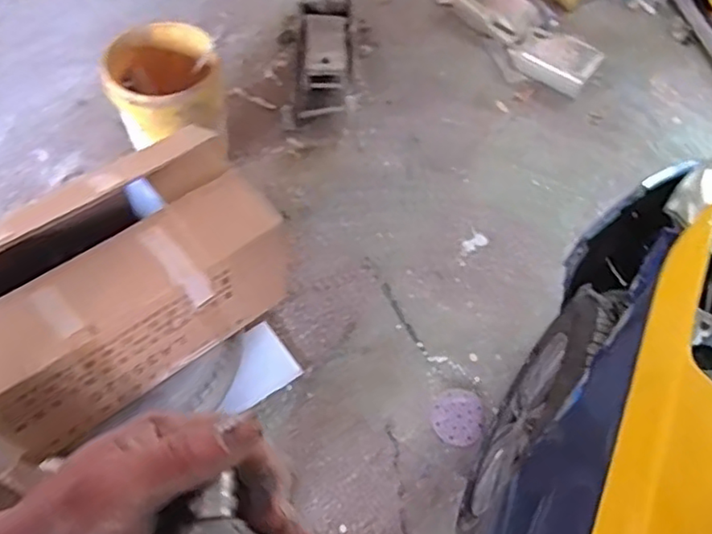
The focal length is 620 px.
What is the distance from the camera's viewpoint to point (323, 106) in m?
2.04

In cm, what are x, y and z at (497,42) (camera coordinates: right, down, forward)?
(51.8, -82.3, 226.9)

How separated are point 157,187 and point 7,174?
40.90 inches

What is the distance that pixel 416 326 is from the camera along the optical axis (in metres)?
1.70

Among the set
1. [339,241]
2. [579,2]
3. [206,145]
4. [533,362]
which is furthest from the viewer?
[579,2]

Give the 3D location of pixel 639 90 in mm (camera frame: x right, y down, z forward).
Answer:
(1083, -673, 2363)

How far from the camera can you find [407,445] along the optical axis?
5.000ft

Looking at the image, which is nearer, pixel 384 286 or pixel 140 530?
pixel 140 530

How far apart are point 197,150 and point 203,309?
0.31m

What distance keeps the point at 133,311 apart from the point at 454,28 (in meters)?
1.75

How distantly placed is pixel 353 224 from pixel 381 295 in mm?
253

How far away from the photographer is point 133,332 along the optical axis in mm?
1116

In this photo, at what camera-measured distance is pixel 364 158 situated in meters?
1.96

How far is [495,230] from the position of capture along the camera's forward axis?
189.6 cm

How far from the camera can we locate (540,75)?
7.240 feet

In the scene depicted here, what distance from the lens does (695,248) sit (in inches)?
33.19

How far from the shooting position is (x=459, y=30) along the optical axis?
7.576ft

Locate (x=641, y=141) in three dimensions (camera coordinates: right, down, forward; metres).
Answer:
(0.980, -0.432, 2.128)

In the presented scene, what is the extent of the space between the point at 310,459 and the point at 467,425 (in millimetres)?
399

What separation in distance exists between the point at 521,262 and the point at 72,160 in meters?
1.42

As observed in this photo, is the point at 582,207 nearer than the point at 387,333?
No

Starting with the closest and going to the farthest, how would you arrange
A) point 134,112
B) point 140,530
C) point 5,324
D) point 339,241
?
point 140,530, point 5,324, point 134,112, point 339,241

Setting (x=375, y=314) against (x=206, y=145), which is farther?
(x=375, y=314)
